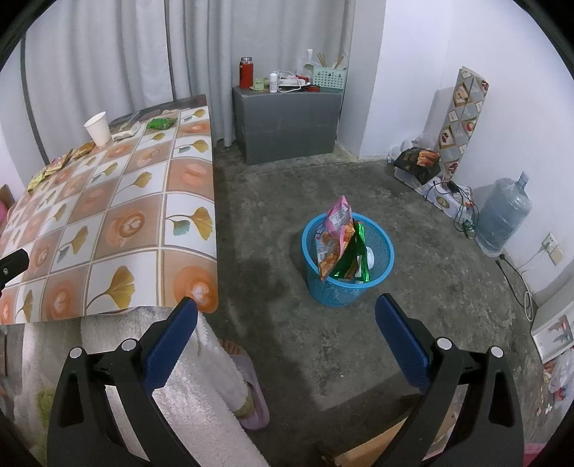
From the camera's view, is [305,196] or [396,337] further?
[305,196]

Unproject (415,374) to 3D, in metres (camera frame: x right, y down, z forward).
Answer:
(0.050, 0.052, 0.061)

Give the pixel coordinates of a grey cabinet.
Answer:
[287,119]

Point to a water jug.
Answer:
(502, 216)

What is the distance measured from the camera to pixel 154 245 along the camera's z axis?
21.4cm

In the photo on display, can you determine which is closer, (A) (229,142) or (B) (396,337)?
(B) (396,337)

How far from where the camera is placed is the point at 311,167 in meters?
1.206

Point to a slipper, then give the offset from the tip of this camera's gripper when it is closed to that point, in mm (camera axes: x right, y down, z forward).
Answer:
[259, 411], offset (-69, 417, 314)

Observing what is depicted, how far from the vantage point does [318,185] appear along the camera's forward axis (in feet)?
3.589

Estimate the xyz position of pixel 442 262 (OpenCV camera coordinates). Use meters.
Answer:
(0.702, 0.111, 0.804)

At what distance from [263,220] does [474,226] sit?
44.61 inches

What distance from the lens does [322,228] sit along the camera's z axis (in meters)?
0.608

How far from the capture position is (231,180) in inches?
43.29

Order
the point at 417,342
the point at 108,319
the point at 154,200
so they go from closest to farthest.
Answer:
the point at 417,342
the point at 108,319
the point at 154,200

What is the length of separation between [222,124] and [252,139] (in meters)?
0.324

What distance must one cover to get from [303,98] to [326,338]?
1091mm

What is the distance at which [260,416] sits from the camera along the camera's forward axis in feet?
1.423

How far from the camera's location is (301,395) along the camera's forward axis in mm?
496

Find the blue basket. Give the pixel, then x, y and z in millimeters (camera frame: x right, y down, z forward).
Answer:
(346, 287), at (141, 118, 493)

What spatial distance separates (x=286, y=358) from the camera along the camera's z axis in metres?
0.569

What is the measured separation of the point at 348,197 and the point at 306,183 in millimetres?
223
